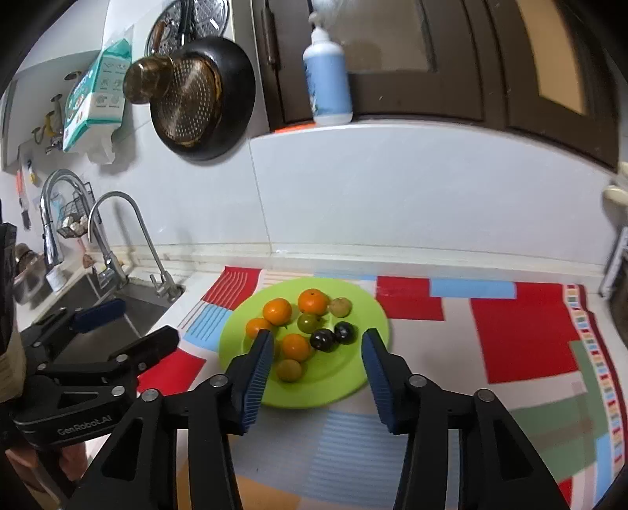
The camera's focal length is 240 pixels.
Query: The orange fruit at (278, 310) — how wide is it in reality? No need to be exact.
Result: Somewhere near 38 mm.
Query: Need the closer of the dark round fruit at (324, 340) and the orange fruit at (278, 310) to the camera.
Result: The dark round fruit sits closer.
Query: How far away from the viewer does the green plate sit? No need to be exact.
Result: Estimated at 242 mm.
